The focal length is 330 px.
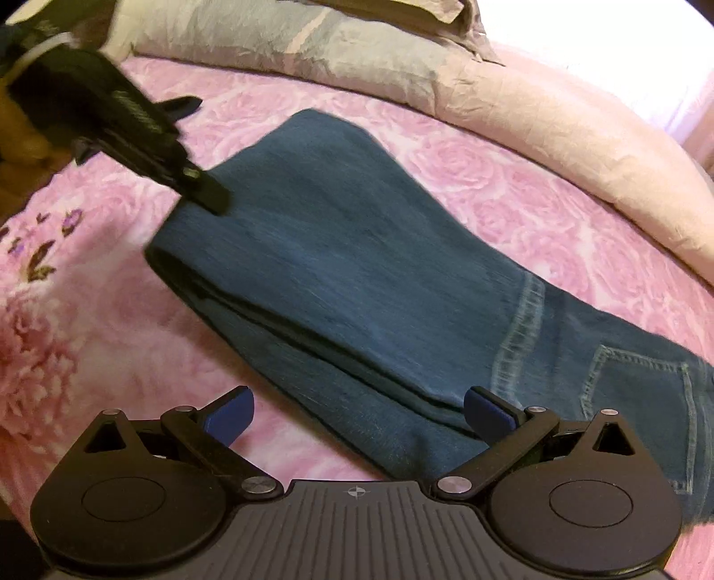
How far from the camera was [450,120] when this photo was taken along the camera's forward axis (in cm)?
44.8

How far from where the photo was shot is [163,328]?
225mm

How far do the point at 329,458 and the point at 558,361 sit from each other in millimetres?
208

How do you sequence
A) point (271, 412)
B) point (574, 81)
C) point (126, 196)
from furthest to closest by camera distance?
1. point (574, 81)
2. point (126, 196)
3. point (271, 412)

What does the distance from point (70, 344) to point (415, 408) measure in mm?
280

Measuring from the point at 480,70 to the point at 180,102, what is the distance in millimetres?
474

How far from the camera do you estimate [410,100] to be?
45.1cm

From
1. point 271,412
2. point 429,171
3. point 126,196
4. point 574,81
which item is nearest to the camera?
point 271,412

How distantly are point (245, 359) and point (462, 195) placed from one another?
0.300 metres

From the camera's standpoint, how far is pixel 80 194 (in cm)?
29.3

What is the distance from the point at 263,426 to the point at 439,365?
0.129 metres

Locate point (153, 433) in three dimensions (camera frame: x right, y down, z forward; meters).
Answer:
(-0.055, 0.036, 0.074)

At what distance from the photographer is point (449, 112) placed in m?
0.437

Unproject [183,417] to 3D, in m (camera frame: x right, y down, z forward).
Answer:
(-0.048, 0.032, 0.081)

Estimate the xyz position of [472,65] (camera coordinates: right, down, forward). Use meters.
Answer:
(0.197, -0.389, 0.416)

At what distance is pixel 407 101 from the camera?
0.455 meters

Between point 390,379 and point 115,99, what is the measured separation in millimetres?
232

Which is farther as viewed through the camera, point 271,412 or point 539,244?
point 539,244

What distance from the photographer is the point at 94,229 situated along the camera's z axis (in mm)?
268

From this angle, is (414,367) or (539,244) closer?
(414,367)

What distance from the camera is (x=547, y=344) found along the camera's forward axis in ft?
0.844

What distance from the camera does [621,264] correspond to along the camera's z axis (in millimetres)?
351

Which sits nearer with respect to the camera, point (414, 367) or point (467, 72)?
point (414, 367)
